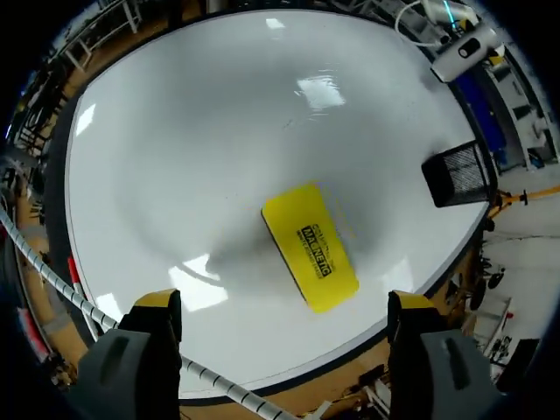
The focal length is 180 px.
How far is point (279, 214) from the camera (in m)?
0.147
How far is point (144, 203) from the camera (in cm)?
15.0
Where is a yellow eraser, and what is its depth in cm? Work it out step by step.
Position in the image: (300, 223)
Edge pixels: (285, 261), (337, 237)
Size in the image = √((337 − 285)² + (261 − 237)²) = 57 px
Real size ≈ 4.8 cm
Distance = focal length × real size / size in the image = 180 × 4.8 / 57 = 15.2 cm
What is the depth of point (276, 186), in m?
0.172
